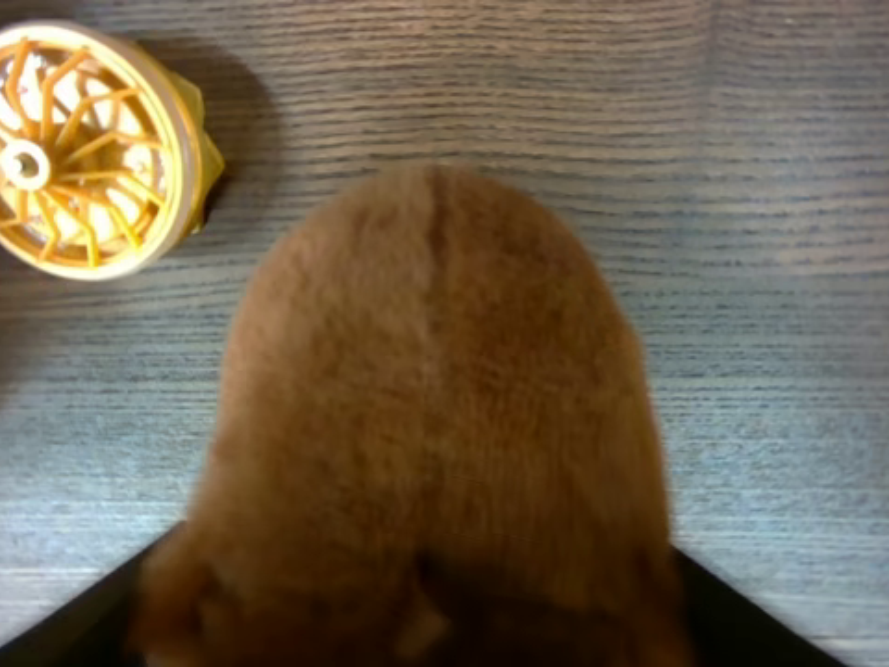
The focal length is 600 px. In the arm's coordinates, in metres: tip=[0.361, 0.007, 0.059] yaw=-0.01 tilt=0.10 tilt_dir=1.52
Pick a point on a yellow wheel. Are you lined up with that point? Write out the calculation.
Yellow wheel: at (75, 151)
Where the gripper would land: (418, 375)
Gap right in the image ≈ -0.070 m
Gap up in the image ≈ 0.059 m
Image right, in the arm's axes = (cos(yaw), sin(yaw)) = (cos(-0.01), sin(-0.01)) = (1.000, -0.010)
Image up, in the arm's axes = (-sin(yaw), cos(yaw)) = (0.010, 1.000)
Move = gap right × image right + gap up × image up = -0.070 × (1.000, -0.010) + 0.059 × (0.010, 1.000) = (-0.069, 0.060) m
New position = tip + move = (0.361, 0.007) + (-0.069, 0.060) = (0.292, 0.067) m
Length of the move = √((-0.069)² + 0.060²) = 0.091 m
Lined up (within 0.02 m)? 0.091 ≥ 0.02, so no
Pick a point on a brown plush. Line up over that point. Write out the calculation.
Brown plush: at (434, 408)
Where the gripper would land: (418, 375)
Gap right in the image ≈ 0.002 m
Gap up in the image ≈ 0.032 m, ignoring height (the point only appears below the landing spot because of the viewpoint)
Image right, in the arm's axes = (cos(yaw), sin(yaw)) = (cos(-0.01), sin(-0.01)) = (1.000, -0.010)
Image up, in the arm's axes = (-sin(yaw), cos(yaw)) = (0.010, 1.000)
Move = gap right × image right + gap up × image up = 0.002 × (1.000, -0.010) + 0.032 × (0.010, 1.000) = (0.002, 0.032) m
New position = tip + move = (0.361, 0.007) + (0.002, 0.032) = (0.363, 0.039) m
Length of the move = √(0.002² + 0.032²) = 0.032 m
Lined up to begin with (within 0.02 m)? 0.032 ≥ 0.02, so no
